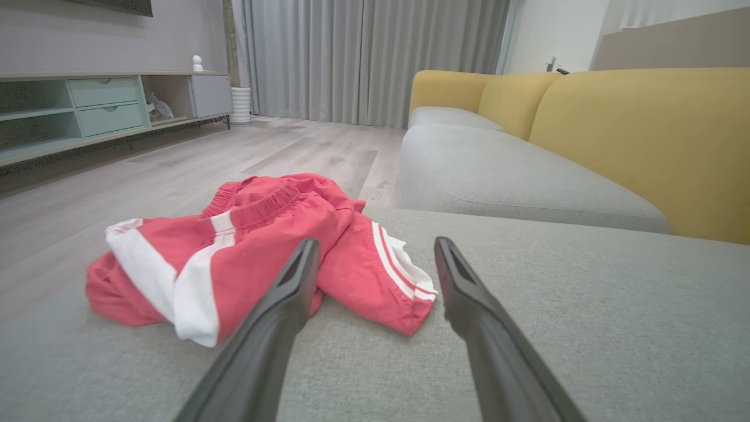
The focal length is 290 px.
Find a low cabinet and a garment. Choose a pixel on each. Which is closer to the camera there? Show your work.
Low cabinet: pixel (106, 112), depth ~ 152.9 cm
Garment: pixel (258, 252), depth ~ 19.4 cm
Comparison: 19.4 < 152.9
Closer to the camera: garment
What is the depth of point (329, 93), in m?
3.508
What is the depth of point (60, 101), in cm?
135.1
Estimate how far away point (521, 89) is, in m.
1.707
